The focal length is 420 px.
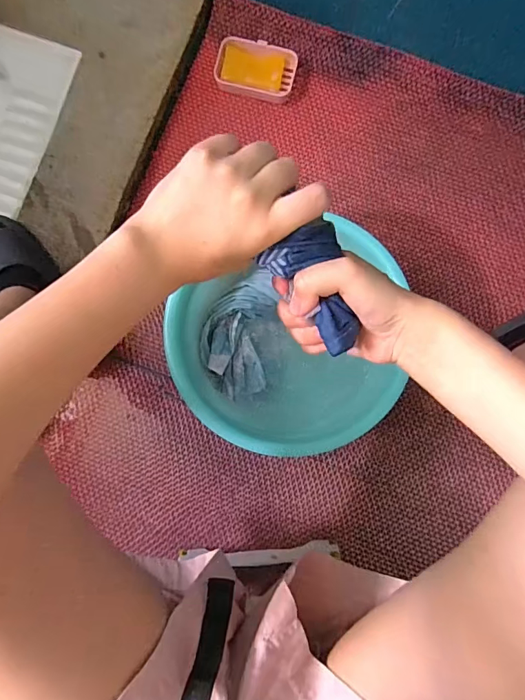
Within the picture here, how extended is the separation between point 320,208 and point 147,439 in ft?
1.739

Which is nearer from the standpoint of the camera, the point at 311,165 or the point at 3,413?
the point at 3,413

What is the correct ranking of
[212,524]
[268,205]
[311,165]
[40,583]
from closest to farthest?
[268,205], [40,583], [212,524], [311,165]

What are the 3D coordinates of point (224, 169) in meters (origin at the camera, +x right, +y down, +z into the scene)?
(-0.022, -0.104, 0.241)

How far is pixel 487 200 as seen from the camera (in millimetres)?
692

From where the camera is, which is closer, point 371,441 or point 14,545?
point 14,545

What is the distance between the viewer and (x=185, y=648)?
1.160 feet

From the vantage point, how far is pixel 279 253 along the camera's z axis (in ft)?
0.876

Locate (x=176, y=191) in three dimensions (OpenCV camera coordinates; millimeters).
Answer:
(-51, -94, 249)

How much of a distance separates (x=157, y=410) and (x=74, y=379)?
444mm

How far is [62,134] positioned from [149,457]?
0.533m

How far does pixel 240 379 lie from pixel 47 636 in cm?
38.8

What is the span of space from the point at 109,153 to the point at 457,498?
0.781 m

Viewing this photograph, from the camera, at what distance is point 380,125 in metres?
0.709

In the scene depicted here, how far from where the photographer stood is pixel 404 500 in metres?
0.653

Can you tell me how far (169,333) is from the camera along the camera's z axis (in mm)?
551

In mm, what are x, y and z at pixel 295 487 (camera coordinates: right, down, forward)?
(53, 217, 661)

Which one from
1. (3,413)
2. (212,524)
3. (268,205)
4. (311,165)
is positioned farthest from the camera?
(311,165)

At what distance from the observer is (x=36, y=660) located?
271mm

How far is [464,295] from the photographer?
68.6cm

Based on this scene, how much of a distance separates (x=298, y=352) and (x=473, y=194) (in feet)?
1.310

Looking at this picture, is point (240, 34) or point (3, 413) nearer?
point (3, 413)

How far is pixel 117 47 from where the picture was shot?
682 mm
